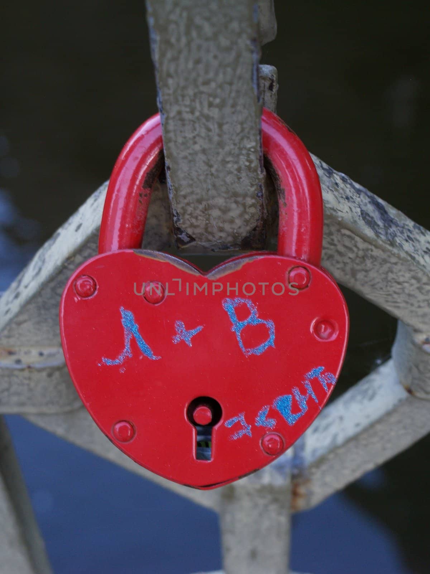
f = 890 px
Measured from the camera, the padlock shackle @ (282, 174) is 18.3 cm away.
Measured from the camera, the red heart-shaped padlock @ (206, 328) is 18.3 cm away.
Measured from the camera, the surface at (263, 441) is 18.7 cm away.
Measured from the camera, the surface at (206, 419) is 18.5 cm away.
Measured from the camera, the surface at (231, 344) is 18.4 cm away.
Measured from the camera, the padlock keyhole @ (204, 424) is 18.7 cm away.
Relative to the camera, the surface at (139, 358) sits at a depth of 18.5 cm.
